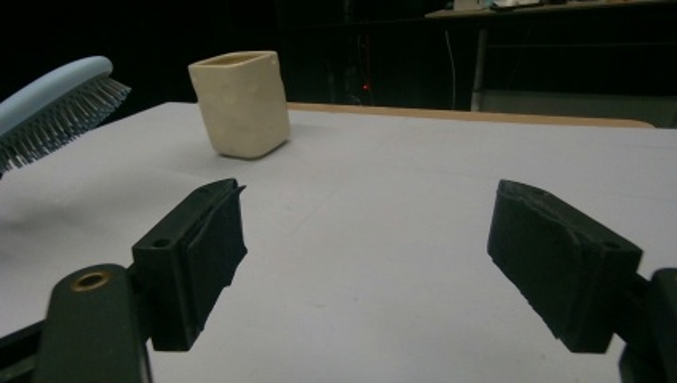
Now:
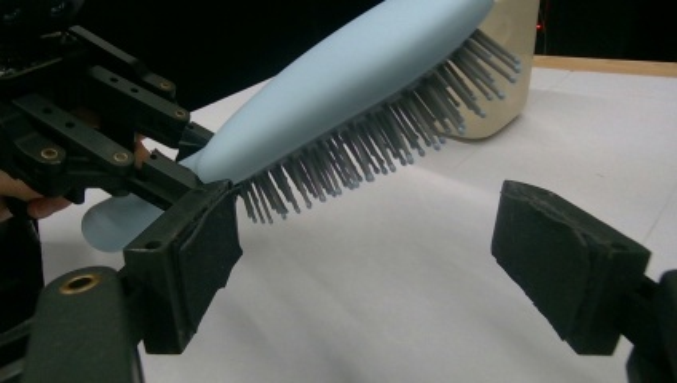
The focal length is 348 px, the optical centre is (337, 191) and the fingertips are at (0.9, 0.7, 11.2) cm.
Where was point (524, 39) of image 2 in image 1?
[274, 91]
